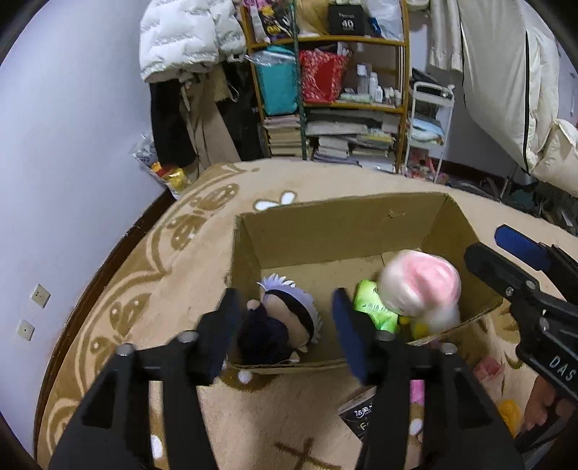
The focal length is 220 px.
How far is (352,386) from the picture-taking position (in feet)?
0.642

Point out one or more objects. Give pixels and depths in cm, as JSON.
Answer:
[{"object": "tan flower-pattern blanket", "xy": [247, 424], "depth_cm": 17.5}]

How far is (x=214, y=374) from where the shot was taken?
0.215 feet

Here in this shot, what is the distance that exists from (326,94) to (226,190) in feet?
2.338

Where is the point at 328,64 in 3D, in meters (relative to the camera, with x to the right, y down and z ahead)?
(0.178, -0.724, 0.727)

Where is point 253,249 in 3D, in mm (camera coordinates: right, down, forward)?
(-38, 16, 260)

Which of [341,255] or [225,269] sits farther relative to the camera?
[225,269]

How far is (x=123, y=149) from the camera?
83.8cm

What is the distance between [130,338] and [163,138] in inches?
36.06

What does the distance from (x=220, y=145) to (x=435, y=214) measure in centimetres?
103.8

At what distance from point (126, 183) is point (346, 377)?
1.223m

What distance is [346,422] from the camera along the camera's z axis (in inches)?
5.98

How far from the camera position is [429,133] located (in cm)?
78.1

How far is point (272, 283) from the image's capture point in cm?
23.5

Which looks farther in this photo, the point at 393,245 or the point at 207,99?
the point at 207,99

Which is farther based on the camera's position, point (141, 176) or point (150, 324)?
point (141, 176)

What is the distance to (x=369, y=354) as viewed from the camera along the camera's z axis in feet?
0.225

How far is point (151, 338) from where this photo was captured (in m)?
0.245
